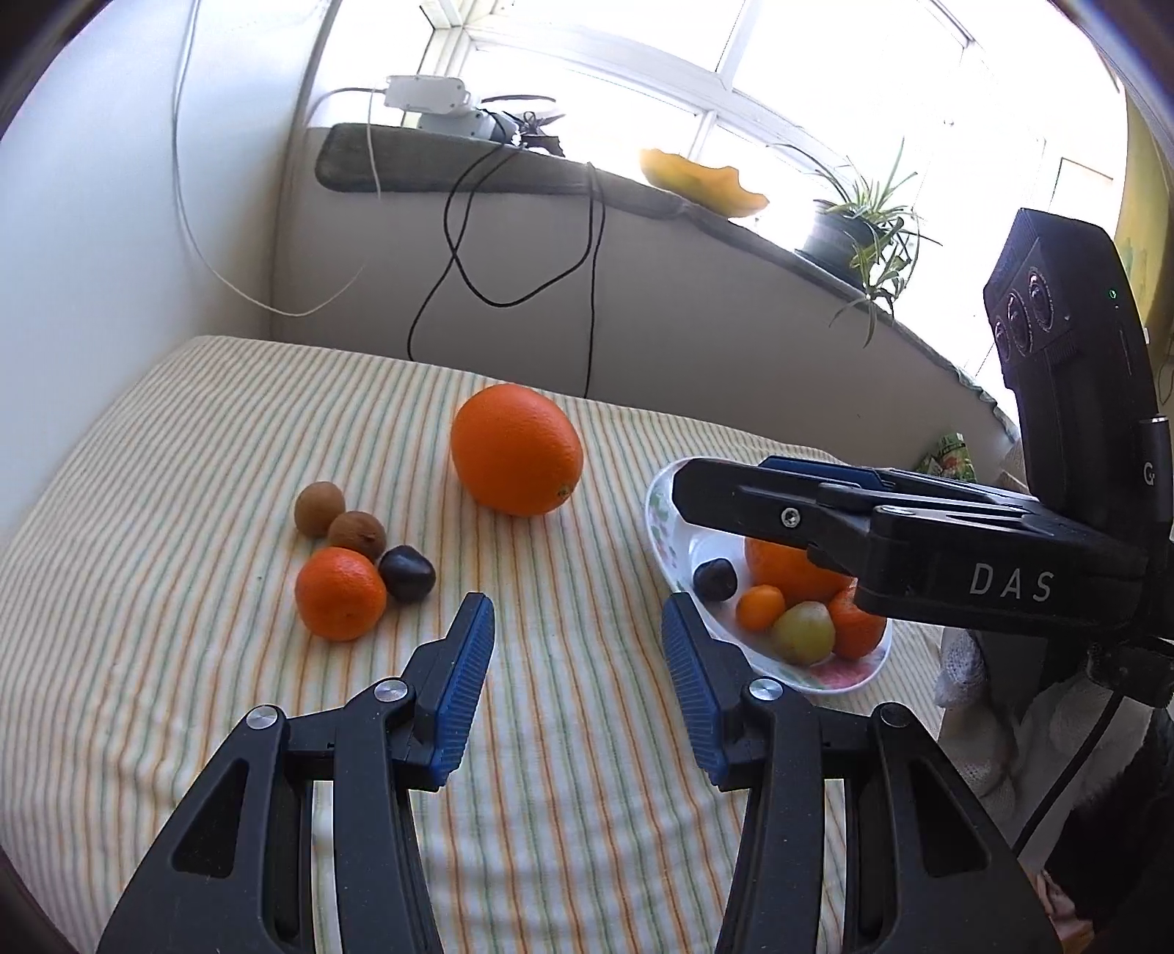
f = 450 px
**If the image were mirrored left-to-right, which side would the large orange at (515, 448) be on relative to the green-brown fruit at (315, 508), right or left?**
Left.

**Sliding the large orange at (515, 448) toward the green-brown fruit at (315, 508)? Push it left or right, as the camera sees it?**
Left.

